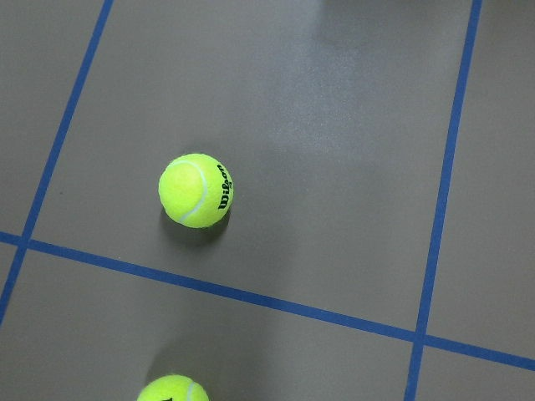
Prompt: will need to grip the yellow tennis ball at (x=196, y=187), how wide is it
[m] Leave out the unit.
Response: 0.07

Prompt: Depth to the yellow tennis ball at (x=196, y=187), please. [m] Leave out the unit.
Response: 0.33

